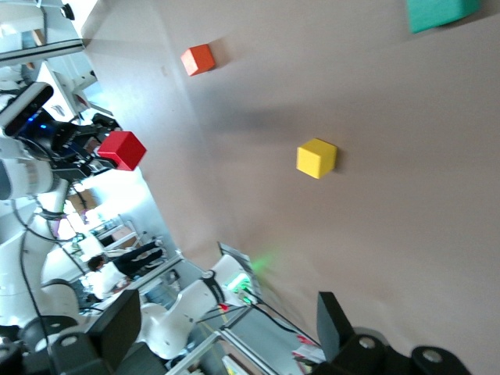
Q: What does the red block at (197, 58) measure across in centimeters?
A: 6.6 cm
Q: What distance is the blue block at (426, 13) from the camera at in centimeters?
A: 31.4 cm
